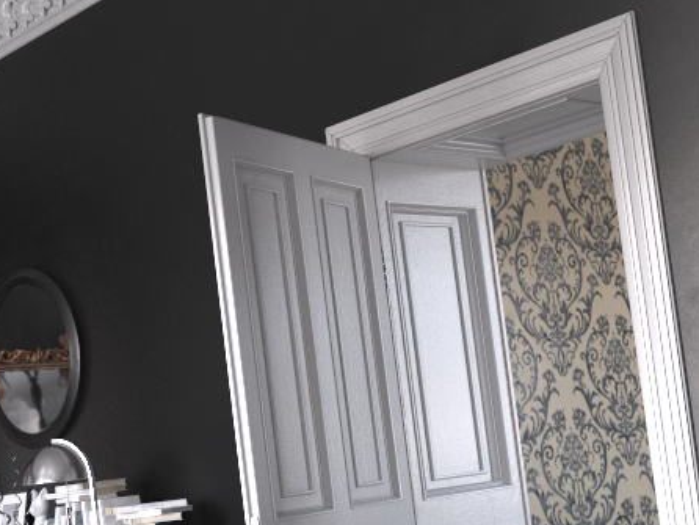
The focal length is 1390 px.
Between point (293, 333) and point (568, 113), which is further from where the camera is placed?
point (568, 113)

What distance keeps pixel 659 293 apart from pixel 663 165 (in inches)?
15.9

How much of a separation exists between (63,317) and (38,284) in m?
0.29

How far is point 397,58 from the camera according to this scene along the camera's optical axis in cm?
529

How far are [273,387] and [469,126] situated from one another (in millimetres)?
1259

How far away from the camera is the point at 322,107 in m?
5.57

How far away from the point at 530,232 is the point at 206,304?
3.41 meters

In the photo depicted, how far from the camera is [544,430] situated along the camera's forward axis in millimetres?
8683

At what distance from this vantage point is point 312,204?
16.2ft

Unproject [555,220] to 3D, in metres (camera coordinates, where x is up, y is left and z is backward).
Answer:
(0.26, -1.32, -9.17)

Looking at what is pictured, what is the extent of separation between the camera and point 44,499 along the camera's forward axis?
6.40 m

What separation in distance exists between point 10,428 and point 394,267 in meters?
2.69

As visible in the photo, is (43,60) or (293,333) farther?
(43,60)

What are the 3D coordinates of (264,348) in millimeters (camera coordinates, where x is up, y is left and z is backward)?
(-280, 278, -4518)

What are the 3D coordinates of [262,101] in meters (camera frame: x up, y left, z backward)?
(0.66, 0.36, -5.81)

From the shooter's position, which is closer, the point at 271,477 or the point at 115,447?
the point at 271,477

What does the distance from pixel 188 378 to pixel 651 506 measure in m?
4.36

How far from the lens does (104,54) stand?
6.59 m

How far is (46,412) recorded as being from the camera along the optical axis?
6.87m

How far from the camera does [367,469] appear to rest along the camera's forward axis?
497 cm

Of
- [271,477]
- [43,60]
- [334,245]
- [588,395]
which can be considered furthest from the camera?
[588,395]

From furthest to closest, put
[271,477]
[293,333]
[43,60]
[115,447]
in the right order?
[43,60], [115,447], [293,333], [271,477]

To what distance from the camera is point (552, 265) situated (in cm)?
905
